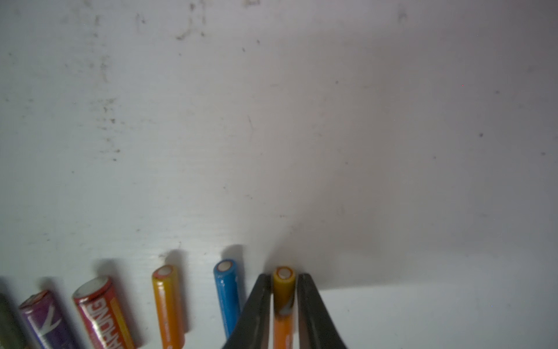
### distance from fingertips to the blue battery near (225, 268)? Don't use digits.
Three centimetres

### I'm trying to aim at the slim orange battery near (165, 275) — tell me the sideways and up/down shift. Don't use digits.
Five centimetres to the left / one centimetre up

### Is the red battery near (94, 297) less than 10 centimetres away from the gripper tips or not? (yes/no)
Yes

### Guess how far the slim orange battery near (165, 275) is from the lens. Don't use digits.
Nine centimetres

